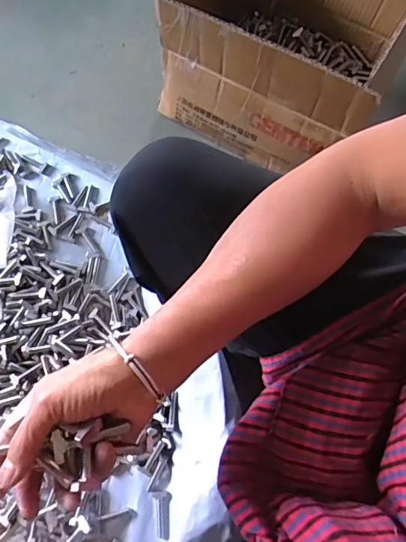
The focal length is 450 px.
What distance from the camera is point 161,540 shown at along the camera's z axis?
628 millimetres

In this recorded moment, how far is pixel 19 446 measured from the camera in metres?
0.297

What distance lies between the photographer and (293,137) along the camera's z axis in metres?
0.699

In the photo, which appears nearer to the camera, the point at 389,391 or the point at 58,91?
the point at 389,391

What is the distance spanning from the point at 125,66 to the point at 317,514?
2.738 ft

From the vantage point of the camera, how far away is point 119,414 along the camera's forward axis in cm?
31.9

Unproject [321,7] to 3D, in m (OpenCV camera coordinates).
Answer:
(0.201, -0.446, 0.743)

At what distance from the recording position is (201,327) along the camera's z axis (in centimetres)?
32.3

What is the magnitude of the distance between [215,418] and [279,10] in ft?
2.290

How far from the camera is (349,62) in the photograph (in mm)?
763

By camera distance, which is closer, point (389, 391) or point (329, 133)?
point (389, 391)

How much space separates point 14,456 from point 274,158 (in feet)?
2.007

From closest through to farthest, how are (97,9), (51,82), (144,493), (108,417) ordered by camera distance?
(108,417) → (144,493) → (51,82) → (97,9)

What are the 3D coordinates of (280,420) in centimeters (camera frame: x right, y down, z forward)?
(6.2, 12.1, 38.4)

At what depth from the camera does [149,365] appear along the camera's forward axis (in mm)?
315

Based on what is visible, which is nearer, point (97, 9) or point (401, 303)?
point (401, 303)

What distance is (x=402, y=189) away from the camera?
29.9 cm

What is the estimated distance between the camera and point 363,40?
763mm

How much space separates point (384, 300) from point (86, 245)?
493 mm

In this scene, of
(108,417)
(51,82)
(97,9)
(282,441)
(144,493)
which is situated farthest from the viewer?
(97,9)

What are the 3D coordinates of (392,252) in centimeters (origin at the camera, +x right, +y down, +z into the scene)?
(16.6, -1.8, 40.7)

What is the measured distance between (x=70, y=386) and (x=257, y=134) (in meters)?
0.556

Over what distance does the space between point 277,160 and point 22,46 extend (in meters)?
0.562
